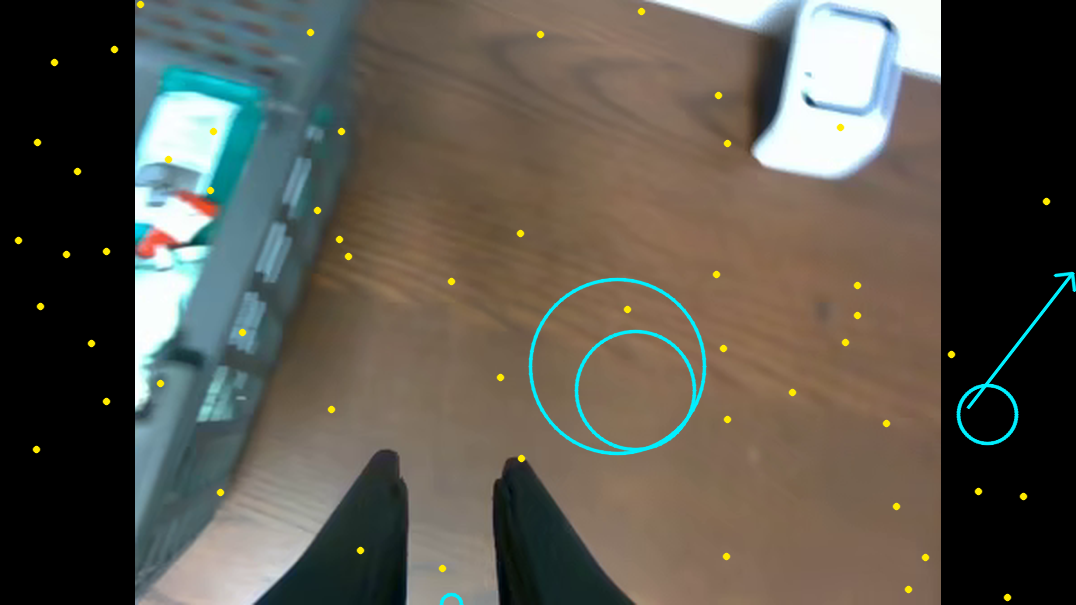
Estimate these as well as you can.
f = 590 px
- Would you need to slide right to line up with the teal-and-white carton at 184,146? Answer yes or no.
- no
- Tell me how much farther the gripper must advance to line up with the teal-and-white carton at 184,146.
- 36.6 centimetres
